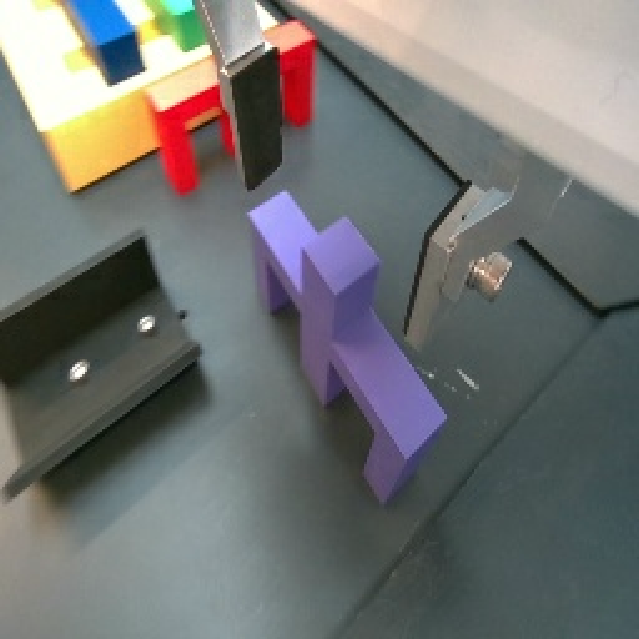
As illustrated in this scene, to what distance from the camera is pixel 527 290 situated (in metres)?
0.331

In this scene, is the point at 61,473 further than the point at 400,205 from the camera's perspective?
No

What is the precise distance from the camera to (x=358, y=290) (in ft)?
0.682

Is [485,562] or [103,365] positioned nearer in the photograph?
[485,562]

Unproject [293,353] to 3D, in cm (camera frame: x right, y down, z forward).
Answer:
(-1.4, 1.9, 29.7)

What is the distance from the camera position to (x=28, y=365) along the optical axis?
0.890 ft

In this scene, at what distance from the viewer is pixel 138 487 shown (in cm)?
25.0

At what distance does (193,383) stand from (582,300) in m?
0.322

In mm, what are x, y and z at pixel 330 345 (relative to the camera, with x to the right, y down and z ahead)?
(11, 12, 226)

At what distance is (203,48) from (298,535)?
0.339 metres

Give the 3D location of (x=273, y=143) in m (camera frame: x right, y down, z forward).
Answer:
(-0.017, -0.058, 0.171)

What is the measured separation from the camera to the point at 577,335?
1.026 ft

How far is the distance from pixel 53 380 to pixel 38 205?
15.2cm

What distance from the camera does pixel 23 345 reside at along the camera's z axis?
0.858 feet

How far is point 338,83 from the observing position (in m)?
0.451

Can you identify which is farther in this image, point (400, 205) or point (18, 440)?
point (400, 205)

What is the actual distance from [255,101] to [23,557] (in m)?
0.240

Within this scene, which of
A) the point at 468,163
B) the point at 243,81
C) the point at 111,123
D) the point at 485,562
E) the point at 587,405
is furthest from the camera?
the point at 468,163

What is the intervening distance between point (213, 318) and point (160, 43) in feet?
0.724

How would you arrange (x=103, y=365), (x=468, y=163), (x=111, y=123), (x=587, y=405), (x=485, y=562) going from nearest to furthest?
(x=485, y=562) → (x=587, y=405) → (x=103, y=365) → (x=111, y=123) → (x=468, y=163)

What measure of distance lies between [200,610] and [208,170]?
11.24 inches

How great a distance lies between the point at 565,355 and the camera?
304 mm

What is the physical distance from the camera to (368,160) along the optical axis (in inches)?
15.54
